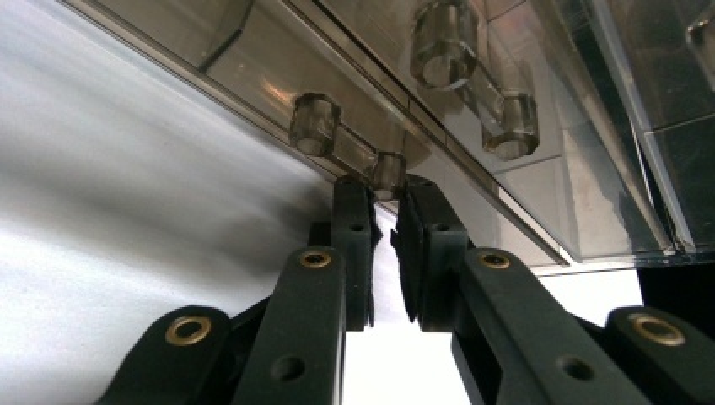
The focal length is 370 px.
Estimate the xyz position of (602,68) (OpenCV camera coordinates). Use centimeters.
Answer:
(4.4, -2.4, 6.5)

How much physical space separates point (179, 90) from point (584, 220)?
12.0cm

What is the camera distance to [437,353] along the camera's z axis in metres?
0.121

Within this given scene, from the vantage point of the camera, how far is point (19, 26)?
6.1 centimetres

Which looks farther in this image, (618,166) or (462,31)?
(618,166)

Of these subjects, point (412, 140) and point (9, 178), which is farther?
point (412, 140)

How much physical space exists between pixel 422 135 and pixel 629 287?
46.7 cm

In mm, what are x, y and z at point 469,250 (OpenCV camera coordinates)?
(23, 10, 74)

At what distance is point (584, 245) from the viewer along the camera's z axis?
13.2 cm

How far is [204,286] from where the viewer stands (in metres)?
0.074

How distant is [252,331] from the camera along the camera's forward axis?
61 mm

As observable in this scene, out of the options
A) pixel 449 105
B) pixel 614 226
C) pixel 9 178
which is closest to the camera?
pixel 9 178

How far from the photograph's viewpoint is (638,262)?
0.447ft

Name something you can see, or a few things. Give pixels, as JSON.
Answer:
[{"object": "clear drawer handle", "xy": [388, 169]}]

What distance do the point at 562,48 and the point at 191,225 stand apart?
0.077 m

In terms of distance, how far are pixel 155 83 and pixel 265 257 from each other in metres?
0.044

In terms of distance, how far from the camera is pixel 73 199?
0.061 meters

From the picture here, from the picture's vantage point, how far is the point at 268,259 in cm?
8.6
